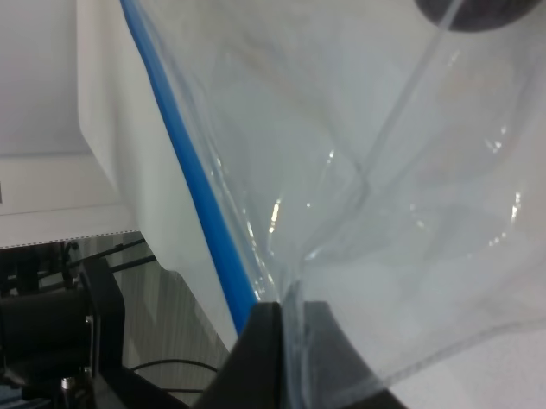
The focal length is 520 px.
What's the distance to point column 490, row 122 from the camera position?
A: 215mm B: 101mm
A
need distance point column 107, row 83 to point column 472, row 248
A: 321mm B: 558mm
B
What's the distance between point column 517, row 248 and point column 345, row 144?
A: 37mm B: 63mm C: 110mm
C
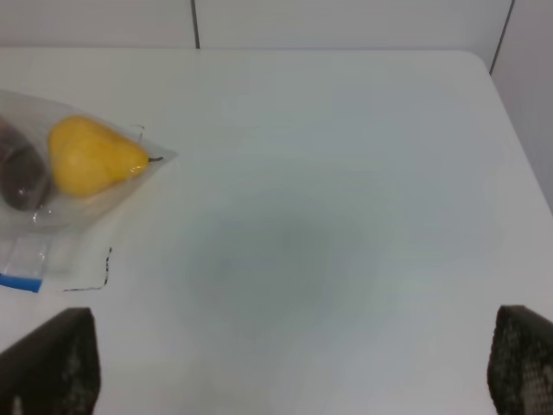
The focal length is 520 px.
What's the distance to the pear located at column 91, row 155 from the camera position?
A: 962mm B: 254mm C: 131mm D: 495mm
D
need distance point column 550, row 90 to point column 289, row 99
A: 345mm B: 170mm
A
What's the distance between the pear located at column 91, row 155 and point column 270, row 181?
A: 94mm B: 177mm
B
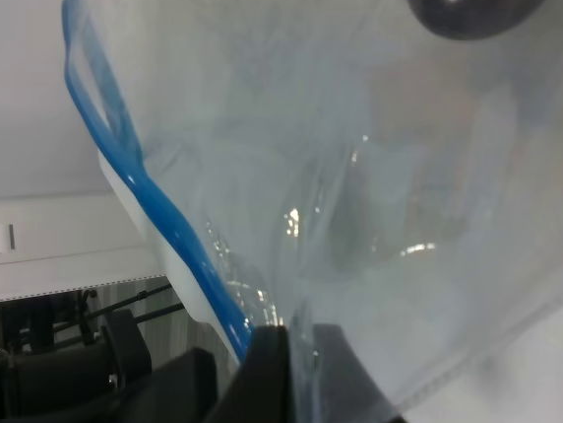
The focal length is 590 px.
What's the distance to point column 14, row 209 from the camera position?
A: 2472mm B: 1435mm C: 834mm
B
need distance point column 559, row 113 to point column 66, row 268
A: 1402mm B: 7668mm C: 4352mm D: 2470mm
A
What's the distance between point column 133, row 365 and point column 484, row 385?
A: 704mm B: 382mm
B
